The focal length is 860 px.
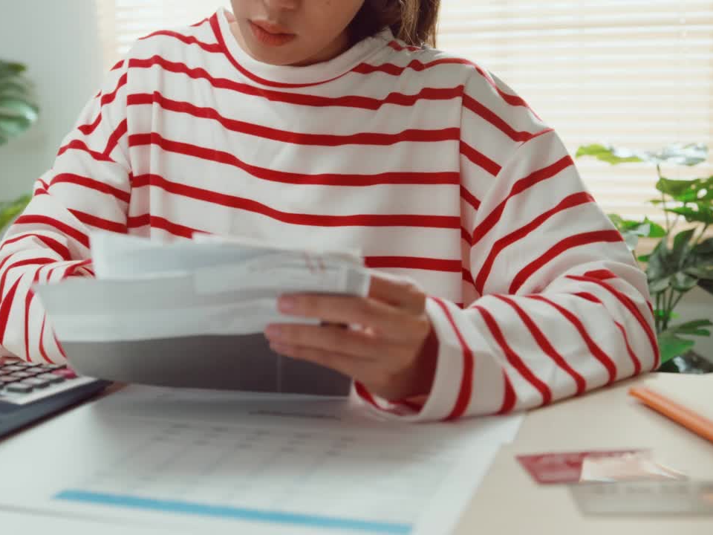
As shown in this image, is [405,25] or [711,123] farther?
[711,123]

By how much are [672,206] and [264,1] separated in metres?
1.79

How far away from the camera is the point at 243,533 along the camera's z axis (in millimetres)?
421

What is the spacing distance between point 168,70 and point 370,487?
775mm

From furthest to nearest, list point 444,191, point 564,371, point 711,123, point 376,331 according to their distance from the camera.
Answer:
1. point 711,123
2. point 444,191
3. point 564,371
4. point 376,331

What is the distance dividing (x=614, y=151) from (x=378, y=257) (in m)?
1.32

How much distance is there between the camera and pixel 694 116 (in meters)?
2.33

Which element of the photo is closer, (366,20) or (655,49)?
(366,20)

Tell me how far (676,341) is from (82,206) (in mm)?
1516

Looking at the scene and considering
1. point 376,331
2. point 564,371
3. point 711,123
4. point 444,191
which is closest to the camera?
point 376,331

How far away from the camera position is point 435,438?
0.58 meters

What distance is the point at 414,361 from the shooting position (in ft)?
1.95

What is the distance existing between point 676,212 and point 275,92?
1435mm

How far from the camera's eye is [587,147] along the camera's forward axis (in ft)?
7.18

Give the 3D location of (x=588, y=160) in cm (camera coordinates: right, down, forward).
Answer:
(64, -30, 241)

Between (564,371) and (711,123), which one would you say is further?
(711,123)

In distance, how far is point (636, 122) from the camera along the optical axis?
2376mm

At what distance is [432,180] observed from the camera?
3.36 feet

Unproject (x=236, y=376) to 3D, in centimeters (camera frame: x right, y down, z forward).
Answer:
(-9, 8, 64)

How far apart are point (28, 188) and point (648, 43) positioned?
1.93 metres

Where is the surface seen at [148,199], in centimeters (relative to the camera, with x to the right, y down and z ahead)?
(-26, -9, 108)

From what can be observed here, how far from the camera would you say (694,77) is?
7.59 ft

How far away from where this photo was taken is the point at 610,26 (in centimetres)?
235
